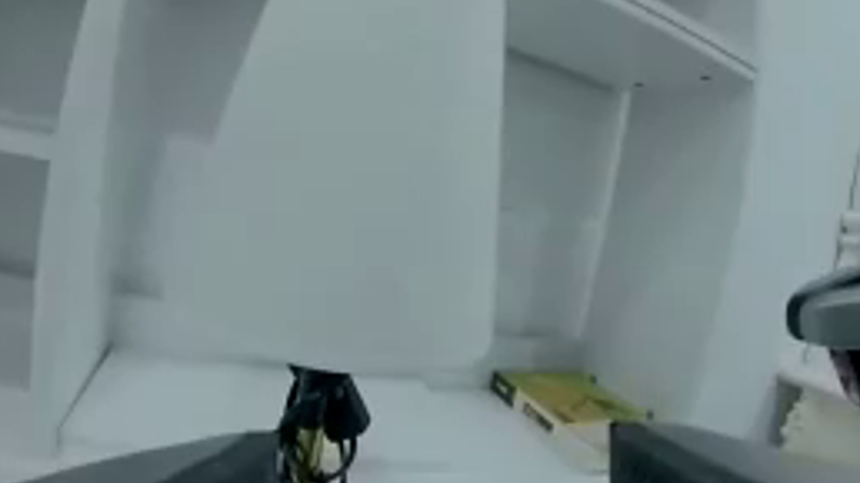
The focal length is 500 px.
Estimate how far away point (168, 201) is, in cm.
55.0
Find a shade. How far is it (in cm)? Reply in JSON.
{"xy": [338, 244], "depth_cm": 17.4}
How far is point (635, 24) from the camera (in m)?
0.523
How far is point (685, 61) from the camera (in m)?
0.588
